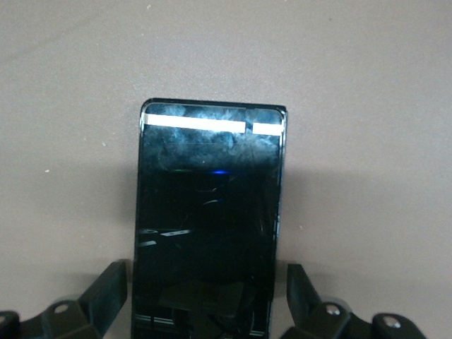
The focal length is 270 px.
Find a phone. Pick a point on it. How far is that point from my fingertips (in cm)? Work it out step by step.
Where the fingertips would meet: at (209, 270), depth ~ 16.4 cm
Phone: at (210, 226), depth ~ 13.4 cm
Ahead = object depth - fingertip depth = 13.4 - 16.4 = -3.0 cm
Right of the fingertips ~ 0.2 cm
Down from the fingertips ~ -3.2 cm
Straight-line distance = sqrt(ahead**2 + right**2 + down**2) = sqrt((-3.0)**2 + 0.2**2 + (-3.2)**2) = 4.4 cm
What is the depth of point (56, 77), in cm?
13.8
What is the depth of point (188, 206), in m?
0.134
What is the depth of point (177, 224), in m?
0.135
